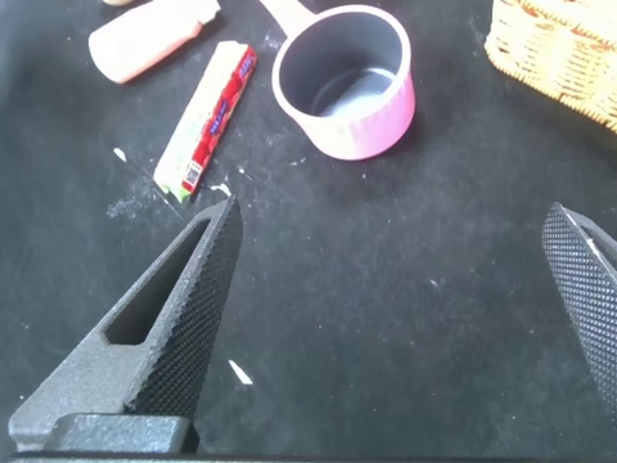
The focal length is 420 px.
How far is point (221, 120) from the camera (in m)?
0.328
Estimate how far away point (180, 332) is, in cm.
9.0
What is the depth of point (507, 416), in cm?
22.4
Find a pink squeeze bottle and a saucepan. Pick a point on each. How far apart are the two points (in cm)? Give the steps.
Pink squeeze bottle: at (142, 36), depth ≈ 35.4 cm
Saucepan: at (342, 79), depth ≈ 31.3 cm
Difference across the image ≈ 18.2 cm
Depth difference = 35.4 - 31.3 = 4.1 cm
Distance = sqrt(difference across the image^2 + depth difference^2) = sqrt(18.2^2 + 4.1^2) = 18.7 cm
